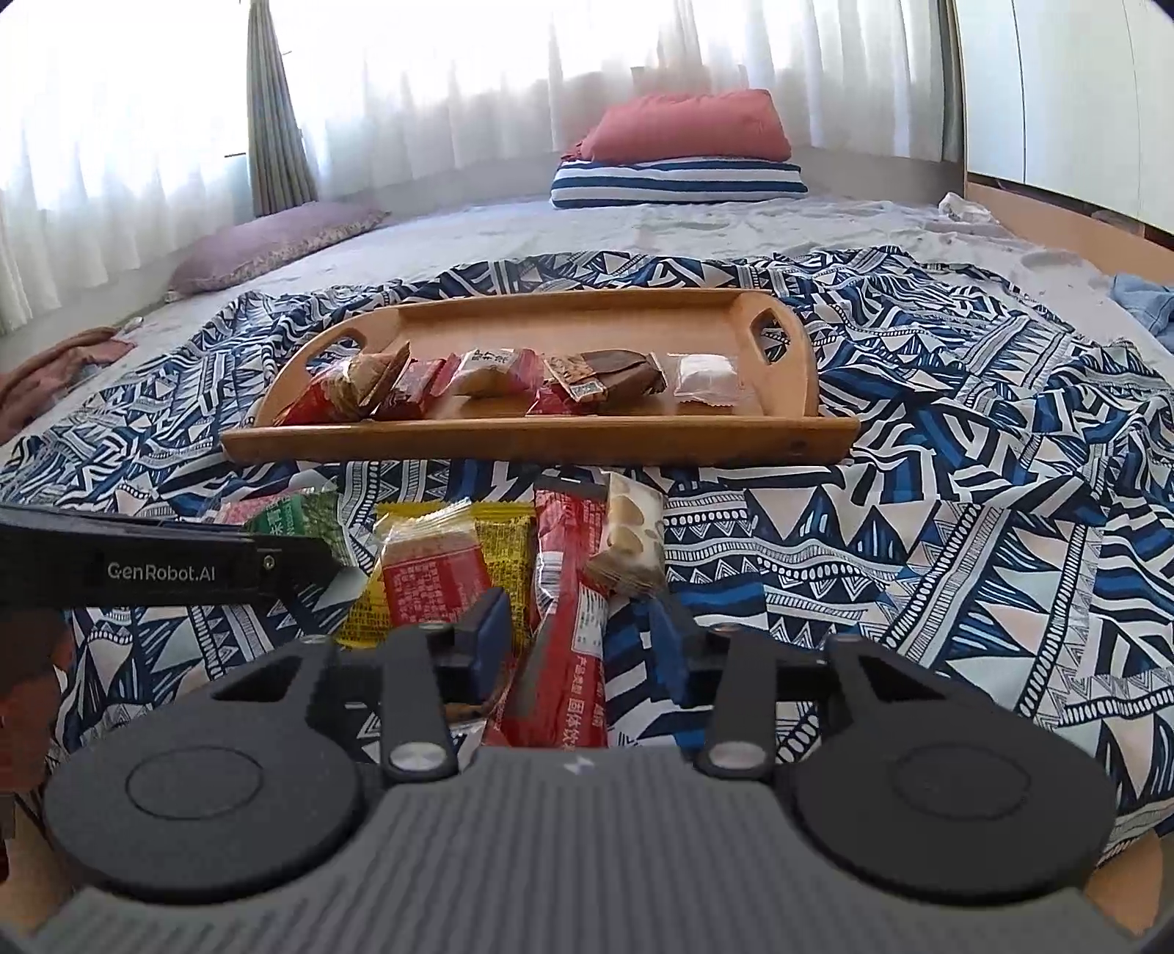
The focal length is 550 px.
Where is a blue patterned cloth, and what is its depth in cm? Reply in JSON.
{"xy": [992, 531], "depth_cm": 18.9}
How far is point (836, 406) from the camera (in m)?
0.304
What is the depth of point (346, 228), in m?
1.464
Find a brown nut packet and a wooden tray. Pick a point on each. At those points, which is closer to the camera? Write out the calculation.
Brown nut packet: at (613, 376), depth: about 30.9 cm
Wooden tray: at (776, 425), depth: about 25.4 cm
Comparison: 25.4 < 30.9
Closer to the camera: wooden tray
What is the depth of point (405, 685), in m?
0.072
